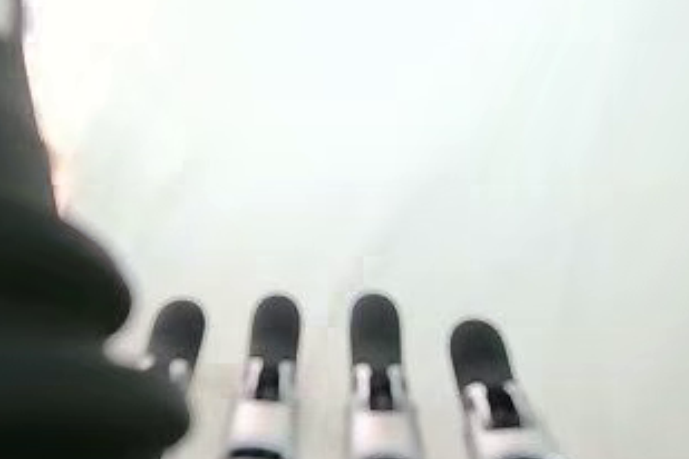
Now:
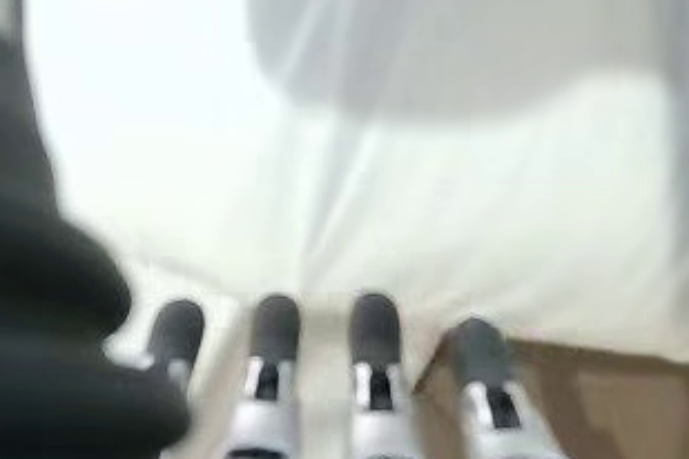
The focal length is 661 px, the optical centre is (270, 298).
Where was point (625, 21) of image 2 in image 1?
out of view
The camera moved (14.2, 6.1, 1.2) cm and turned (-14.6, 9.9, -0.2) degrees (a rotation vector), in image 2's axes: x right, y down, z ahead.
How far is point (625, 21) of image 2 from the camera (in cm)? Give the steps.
In image 1: out of view, so can't triangulate
Estimated depth ~ 23.0 cm
